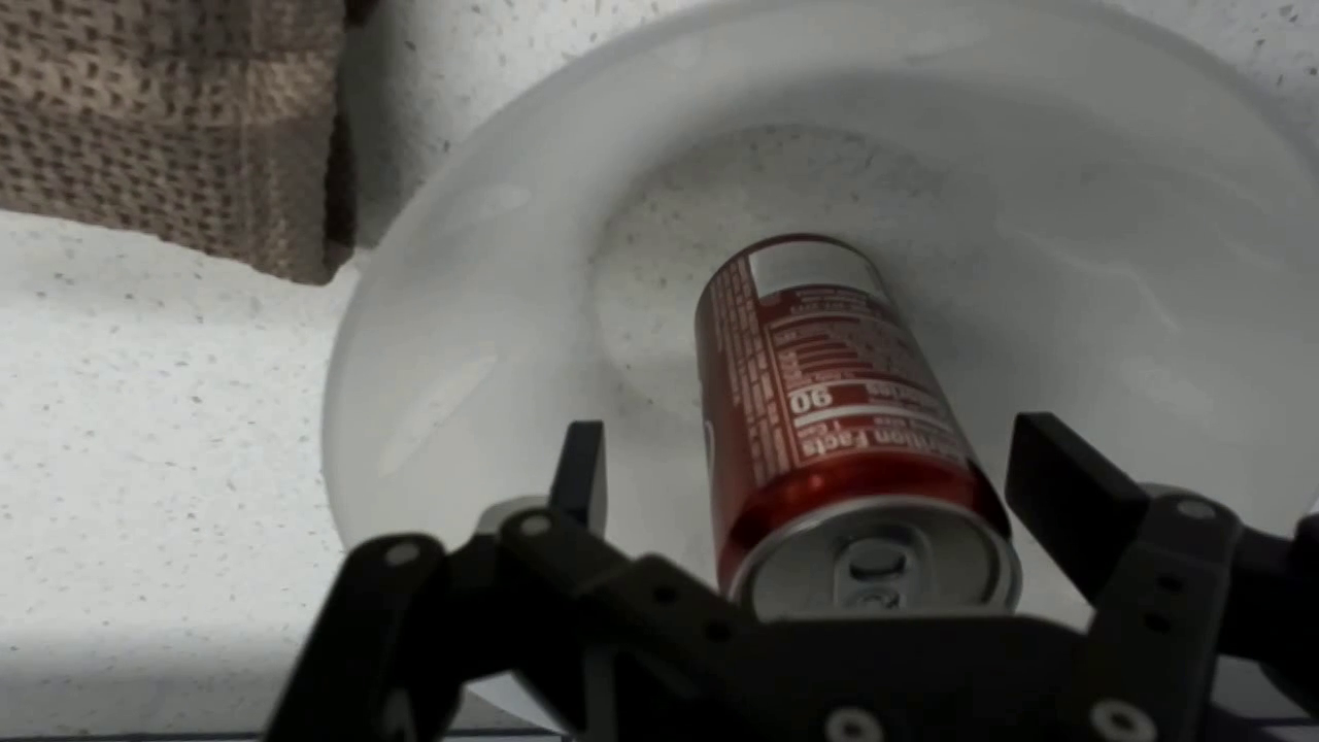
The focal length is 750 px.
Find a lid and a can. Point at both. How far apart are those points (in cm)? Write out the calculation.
Lid: pixel (877, 554), depth ~ 13.7 cm
Can: pixel (858, 513), depth ~ 13.2 cm
Difference across the image ~ 1.0 cm
Depth difference = 13.7 - 13.2 = 0.5 cm
Total distance = sqrt(difference across the image**2 + depth difference**2) = sqrt(1.0**2 + 0.5**2) = 1.1 cm
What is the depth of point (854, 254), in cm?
20.4
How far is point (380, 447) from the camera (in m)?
0.155
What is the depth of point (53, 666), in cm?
32.2
